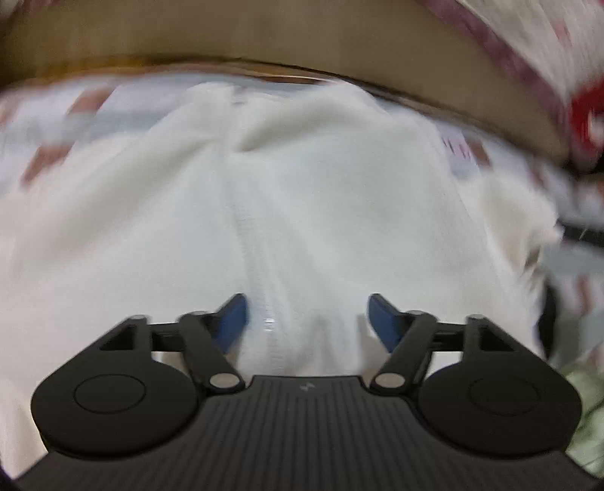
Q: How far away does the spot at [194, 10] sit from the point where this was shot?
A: I'd say 12.3 inches.
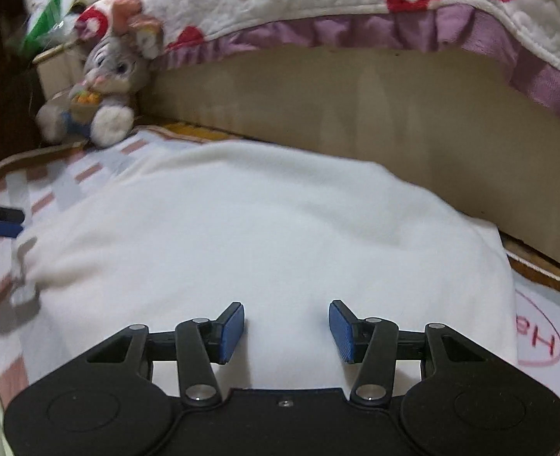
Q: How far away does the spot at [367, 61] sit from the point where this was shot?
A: I'd say 11.9 inches.
